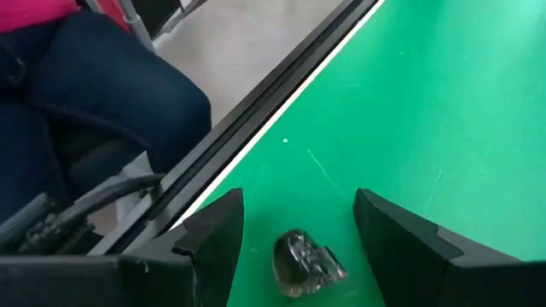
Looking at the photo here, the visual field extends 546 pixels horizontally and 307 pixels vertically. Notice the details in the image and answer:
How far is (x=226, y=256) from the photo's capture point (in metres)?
0.082

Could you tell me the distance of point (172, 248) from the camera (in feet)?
0.202

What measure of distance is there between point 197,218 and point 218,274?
0.016 metres

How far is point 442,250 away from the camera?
0.197 feet

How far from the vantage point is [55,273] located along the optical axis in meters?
0.034

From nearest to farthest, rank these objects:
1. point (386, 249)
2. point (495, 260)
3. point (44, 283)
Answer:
point (44, 283)
point (495, 260)
point (386, 249)

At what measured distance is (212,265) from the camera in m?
0.071

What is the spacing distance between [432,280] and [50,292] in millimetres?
70

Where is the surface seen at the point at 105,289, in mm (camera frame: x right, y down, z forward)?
(-22, 17, 35)

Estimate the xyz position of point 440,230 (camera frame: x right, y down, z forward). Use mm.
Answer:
(42, 19, 69)

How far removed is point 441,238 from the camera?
2.59 inches

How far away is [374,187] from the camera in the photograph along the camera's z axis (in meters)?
0.122

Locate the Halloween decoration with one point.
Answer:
[307, 264]

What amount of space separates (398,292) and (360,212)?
3.0 cm

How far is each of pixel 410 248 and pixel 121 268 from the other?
0.210 ft

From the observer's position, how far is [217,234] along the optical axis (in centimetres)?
7.3

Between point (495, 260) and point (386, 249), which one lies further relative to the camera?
point (386, 249)

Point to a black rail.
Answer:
(257,112)

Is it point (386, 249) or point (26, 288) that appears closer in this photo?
point (26, 288)
